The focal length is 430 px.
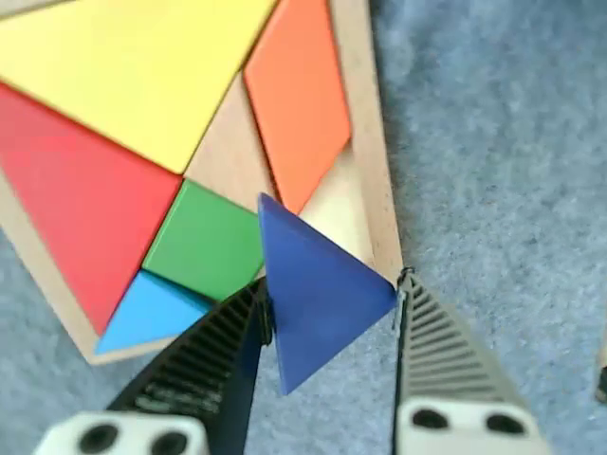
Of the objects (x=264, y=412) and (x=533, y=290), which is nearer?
(x=533, y=290)

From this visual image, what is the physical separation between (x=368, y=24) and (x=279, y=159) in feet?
0.144

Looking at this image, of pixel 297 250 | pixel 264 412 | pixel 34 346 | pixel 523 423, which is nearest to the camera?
pixel 523 423

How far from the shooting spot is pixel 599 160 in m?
0.144

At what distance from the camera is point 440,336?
0.312 feet

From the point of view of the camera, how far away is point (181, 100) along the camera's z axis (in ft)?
0.386

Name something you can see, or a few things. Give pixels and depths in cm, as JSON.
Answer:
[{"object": "yellow triangle", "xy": [143, 66], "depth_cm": 11.3}, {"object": "dark blue triangle", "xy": [318, 295], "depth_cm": 11.6}, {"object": "red triangle", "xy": [77, 209], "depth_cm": 13.1}, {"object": "green square", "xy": [204, 242], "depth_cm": 13.7}, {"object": "light blue triangle", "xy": [147, 307], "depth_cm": 14.5}, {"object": "orange parallelogram", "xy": [299, 105], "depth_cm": 12.0}]

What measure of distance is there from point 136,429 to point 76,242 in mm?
83

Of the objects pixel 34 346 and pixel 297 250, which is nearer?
pixel 297 250

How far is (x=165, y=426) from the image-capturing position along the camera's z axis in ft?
0.239

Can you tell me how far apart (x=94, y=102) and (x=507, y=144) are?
0.411ft

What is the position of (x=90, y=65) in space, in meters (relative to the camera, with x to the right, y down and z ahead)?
(-0.056, -0.042, 0.113)

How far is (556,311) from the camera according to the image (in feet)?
0.564

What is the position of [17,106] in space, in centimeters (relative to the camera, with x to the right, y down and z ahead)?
(-7.8, -3.3, 11.6)

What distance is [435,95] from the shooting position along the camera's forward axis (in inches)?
5.16

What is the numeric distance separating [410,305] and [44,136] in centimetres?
10.9

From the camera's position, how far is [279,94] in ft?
0.389

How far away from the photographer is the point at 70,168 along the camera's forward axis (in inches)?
4.90
